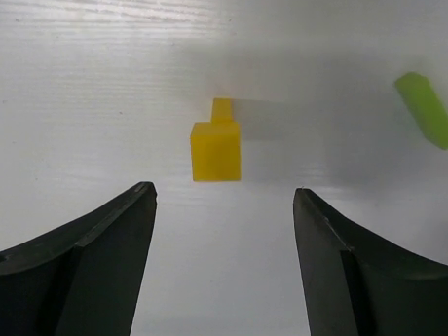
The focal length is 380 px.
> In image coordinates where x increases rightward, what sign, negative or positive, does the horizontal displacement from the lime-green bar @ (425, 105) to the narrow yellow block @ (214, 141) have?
Negative.
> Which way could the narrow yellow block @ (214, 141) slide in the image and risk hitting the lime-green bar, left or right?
Right.
